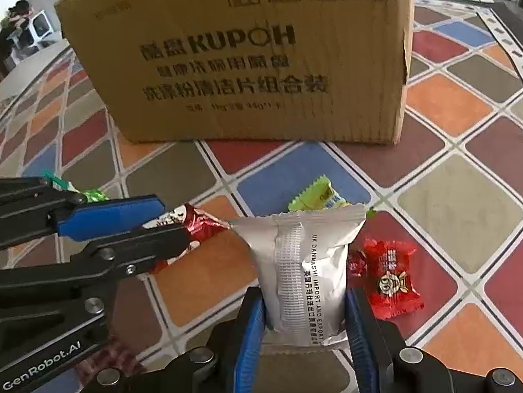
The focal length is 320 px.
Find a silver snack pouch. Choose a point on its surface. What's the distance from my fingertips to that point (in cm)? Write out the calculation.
Where the fingertips would meet: pixel (307, 297), depth ≈ 12.9 cm
Silver snack pouch: pixel (303, 267), depth ≈ 10.4 cm
Ahead = object depth − fingertip depth = 10.4 − 12.9 = -2.5 cm
Right of the fingertips ≈ -0.1 cm
Down from the fingertips ≈ -1.8 cm
Total distance = √(ahead² + right² + down²) = √((-2.5)² + (-0.1)² + (-1.8)²) = 3.1 cm
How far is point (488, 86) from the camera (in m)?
0.249
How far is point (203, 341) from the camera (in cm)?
15.5
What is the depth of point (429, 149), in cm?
21.2
